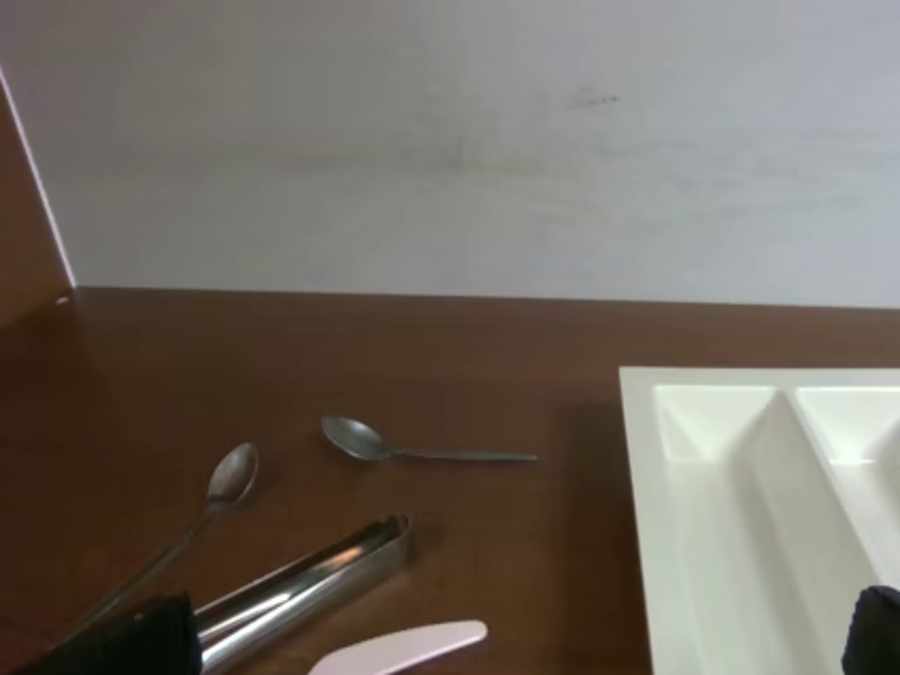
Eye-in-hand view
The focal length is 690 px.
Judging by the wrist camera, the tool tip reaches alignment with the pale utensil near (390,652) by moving down.
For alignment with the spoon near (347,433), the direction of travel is left.
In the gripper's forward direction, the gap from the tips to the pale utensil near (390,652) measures 0.144 m.
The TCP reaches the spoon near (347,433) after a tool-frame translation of 0.110 m left, 0.140 m down and 0.295 m forward.
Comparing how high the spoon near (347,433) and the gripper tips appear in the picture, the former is higher.
